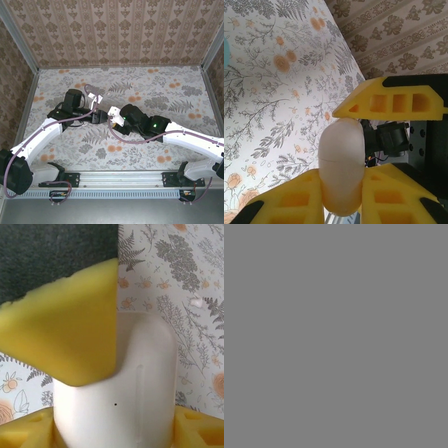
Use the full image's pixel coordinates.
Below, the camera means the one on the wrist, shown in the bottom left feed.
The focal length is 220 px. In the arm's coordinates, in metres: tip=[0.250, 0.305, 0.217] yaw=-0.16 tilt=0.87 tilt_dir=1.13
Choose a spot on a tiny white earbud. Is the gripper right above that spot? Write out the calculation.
Tiny white earbud: pixel (197, 302)
Going straight down, the gripper lands at: (113, 417)
Gap right in the picture ≈ 0.231 m
Gap up in the picture ≈ 0.198 m
Picture right, in the arm's axes = (cos(yaw), sin(yaw)) = (cos(-0.16), sin(-0.16)) = (0.987, -0.159)
Picture up, in the arm's axes = (-sin(yaw), cos(yaw)) = (0.159, 0.987)
Move = gap right * picture right + gap up * picture up = 0.231 * (0.987, -0.159) + 0.198 * (0.159, 0.987) = (0.259, 0.159) m
Goal = tip + move = (0.250, 0.305) + (0.259, 0.159) = (0.509, 0.464) m
Distance to move = sqrt(0.259^2 + 0.159^2) = 0.304 m
Lined up (within 0.02 m)? 0.304 >= 0.02, so no
